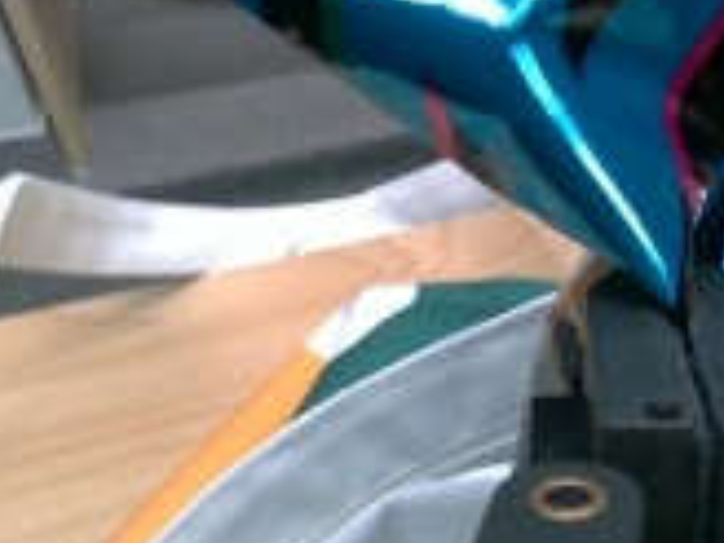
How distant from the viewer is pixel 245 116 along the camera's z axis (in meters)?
1.449

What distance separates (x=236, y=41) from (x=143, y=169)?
0.329m

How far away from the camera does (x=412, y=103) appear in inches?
3.86

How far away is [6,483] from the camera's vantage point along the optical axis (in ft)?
0.916

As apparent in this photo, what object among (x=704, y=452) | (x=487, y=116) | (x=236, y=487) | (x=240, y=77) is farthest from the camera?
(x=240, y=77)

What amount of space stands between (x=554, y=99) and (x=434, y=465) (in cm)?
12.8

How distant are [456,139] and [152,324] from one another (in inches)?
9.17

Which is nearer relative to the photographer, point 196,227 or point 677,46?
point 677,46

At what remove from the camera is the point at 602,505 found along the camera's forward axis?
67mm

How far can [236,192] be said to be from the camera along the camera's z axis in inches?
52.09

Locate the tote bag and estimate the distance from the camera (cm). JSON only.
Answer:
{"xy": [297, 492], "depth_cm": 19.1}

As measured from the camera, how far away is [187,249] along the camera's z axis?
1.064 feet

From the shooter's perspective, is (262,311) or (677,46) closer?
(677,46)

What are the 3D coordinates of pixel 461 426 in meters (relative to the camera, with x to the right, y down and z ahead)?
(0.021, 0.033, 0.204)

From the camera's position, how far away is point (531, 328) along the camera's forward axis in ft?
0.657

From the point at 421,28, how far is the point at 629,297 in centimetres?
3.4

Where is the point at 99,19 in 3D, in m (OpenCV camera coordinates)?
(-0.408, -0.405, 1.675)

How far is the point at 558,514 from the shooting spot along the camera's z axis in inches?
2.61
